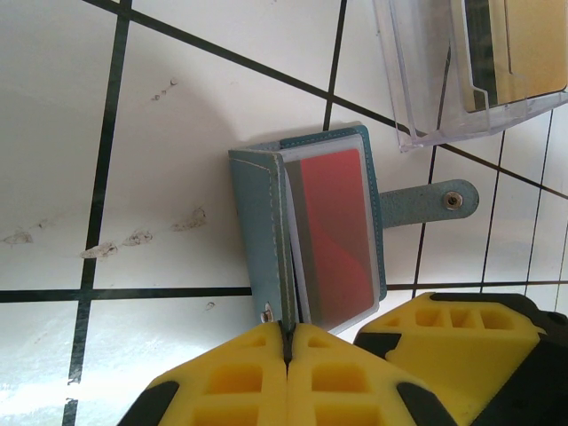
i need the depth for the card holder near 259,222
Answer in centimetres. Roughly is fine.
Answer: Close to 13 cm.
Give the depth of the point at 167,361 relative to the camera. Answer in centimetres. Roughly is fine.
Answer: About 14 cm.
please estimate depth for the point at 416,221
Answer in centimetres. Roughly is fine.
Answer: 20 cm from the camera.
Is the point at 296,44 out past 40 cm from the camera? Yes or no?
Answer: No
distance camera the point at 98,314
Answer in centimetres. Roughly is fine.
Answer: 13 cm.
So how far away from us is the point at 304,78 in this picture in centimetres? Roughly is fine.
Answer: Roughly 17 cm from the viewpoint.
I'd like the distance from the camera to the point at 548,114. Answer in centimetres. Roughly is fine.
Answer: It's about 35 cm away.
